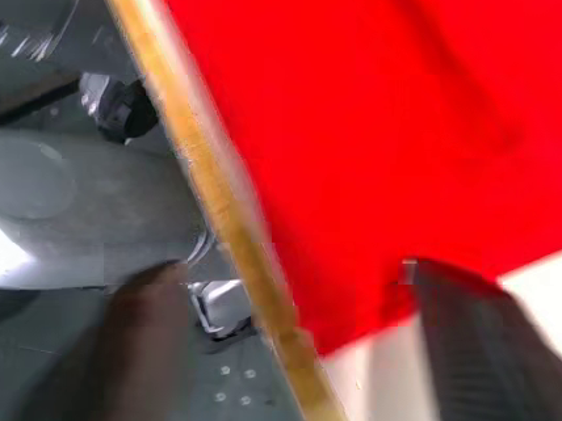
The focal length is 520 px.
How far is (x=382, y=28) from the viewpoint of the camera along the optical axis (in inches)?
5.14

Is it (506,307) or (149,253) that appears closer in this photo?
(506,307)

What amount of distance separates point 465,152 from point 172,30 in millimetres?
85

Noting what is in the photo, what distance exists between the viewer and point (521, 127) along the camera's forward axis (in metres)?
0.114

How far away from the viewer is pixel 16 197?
0.254m

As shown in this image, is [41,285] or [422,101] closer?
[422,101]

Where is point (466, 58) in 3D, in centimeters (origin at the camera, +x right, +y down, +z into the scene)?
(4.4, -3.6, 12.4)

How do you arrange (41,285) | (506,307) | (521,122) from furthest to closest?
(41,285), (521,122), (506,307)

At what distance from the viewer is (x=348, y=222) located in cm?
10.9

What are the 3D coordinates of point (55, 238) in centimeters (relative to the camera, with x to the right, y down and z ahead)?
(-11.6, 1.4, 26.2)

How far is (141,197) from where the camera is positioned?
0.319 metres

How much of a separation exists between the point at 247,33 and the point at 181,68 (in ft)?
0.066

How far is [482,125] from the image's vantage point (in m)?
0.117

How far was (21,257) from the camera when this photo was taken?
249 mm

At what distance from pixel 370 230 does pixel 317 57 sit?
0.049 m

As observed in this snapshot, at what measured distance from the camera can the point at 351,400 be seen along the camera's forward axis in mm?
111

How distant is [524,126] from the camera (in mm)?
114

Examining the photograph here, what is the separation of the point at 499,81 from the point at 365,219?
4.7 centimetres

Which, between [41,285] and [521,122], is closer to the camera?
[521,122]

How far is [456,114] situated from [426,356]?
59 millimetres

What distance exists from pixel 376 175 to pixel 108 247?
0.712 feet

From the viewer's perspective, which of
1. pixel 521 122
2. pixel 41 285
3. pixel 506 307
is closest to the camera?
pixel 506 307

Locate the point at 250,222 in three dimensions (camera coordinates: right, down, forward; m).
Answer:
(-0.007, 0.003, 0.117)
